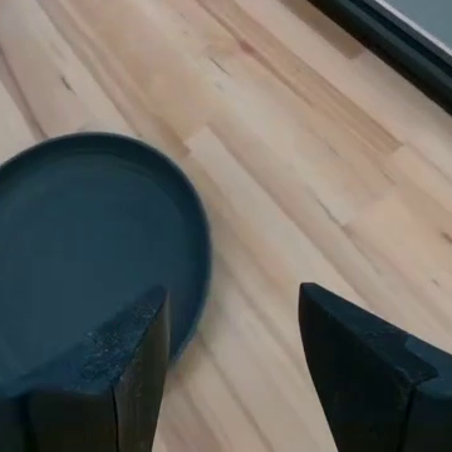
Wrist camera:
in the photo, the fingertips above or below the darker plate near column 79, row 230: Below.
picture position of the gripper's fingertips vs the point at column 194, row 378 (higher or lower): Higher.
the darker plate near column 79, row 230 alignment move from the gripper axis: Left by 0.098 m / down by 0.049 m.
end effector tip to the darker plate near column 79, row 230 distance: 0.211 m.
